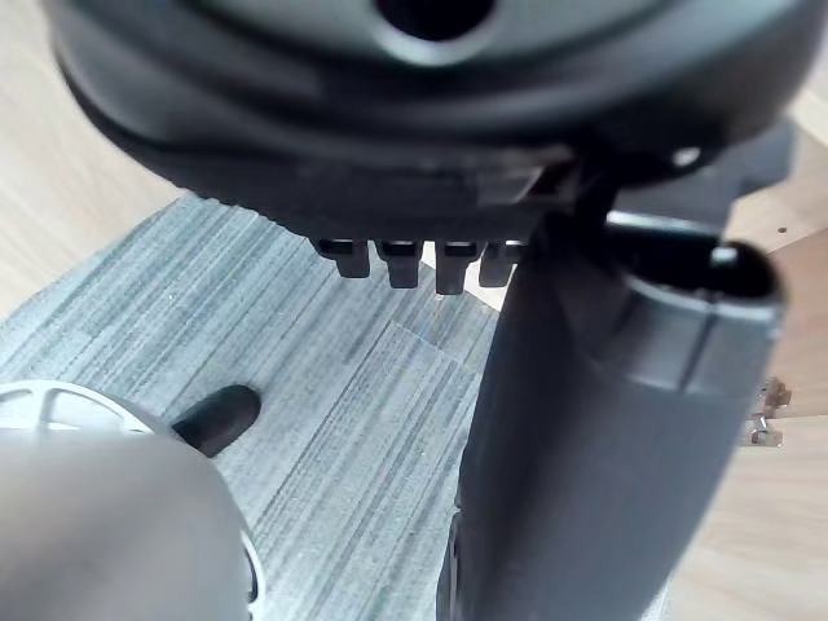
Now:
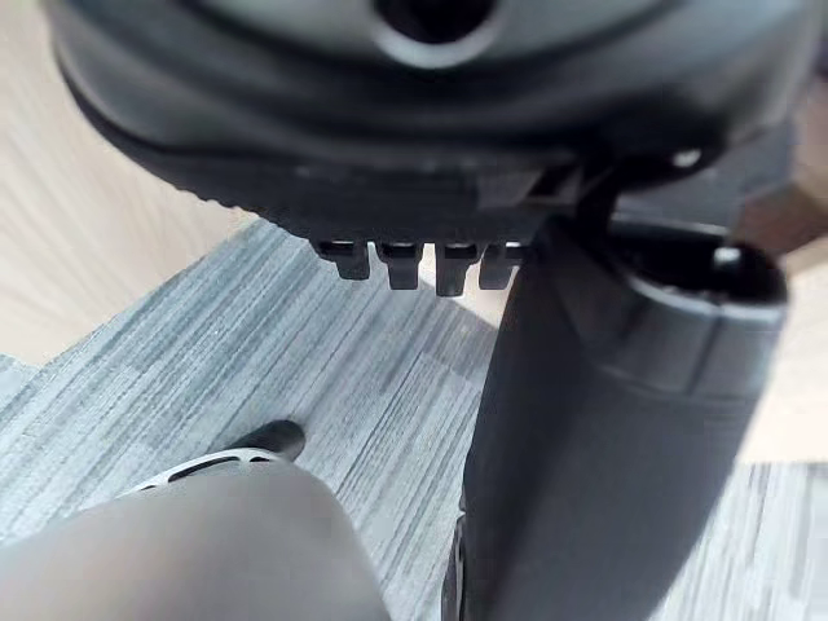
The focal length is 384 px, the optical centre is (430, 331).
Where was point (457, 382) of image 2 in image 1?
[429, 352]
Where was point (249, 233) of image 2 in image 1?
hidden
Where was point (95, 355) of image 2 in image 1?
[46, 318]
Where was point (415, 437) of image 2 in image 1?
[382, 409]
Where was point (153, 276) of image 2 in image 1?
[94, 235]
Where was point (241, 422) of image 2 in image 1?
[195, 390]
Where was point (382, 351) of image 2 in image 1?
[348, 318]
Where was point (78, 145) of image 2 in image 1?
out of view
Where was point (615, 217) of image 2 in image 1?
on the gripper
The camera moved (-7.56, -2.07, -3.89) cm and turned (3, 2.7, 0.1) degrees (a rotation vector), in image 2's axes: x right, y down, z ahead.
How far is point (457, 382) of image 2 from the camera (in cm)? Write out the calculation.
Match in image 1: (429, 352)
Lens distortion: small
With the camera's turn undone = (429, 352) rotated by (-3, -2.7, -0.1) degrees = (411, 372)
Disparity in x = 411 - 457 = -46 px
Pixels from centre = 411 - 430 = -19 px
Depth = (focal length * move right - pixels from centre * move ahead) / disparity = (384 * (-7.56) - (-19) * (-3.89)) / (-46) = (-2903.04 - 73.91) / (-46) = -2976.95 / (-46) = 64.7 cm
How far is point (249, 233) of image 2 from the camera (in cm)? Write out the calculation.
Match in image 1: hidden, so can't triangulate
Estimated depth ~ 60.9 cm
